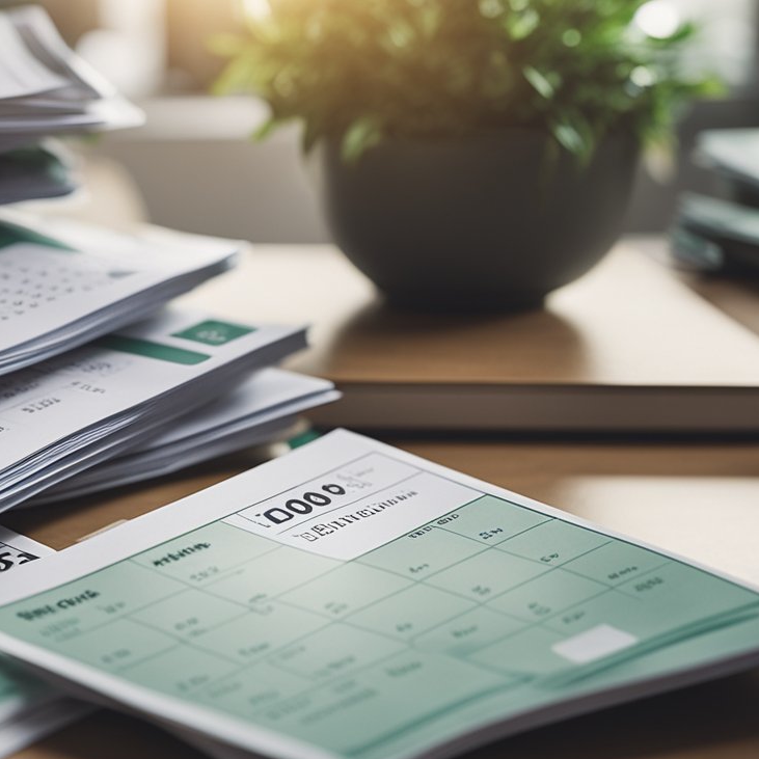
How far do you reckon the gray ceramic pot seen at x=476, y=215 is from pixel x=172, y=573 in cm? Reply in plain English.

Best guess: 25.3 cm.

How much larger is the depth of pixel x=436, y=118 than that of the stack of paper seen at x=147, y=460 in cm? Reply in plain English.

I'd say 10.4 cm.

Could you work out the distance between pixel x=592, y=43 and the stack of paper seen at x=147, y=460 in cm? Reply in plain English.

Roughly 23.9 cm.

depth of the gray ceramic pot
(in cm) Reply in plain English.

72.6 cm.

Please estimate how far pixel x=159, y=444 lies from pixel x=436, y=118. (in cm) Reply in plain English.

I'd say 18.7 cm.

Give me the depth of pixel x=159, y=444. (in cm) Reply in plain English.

62.1 cm from the camera.

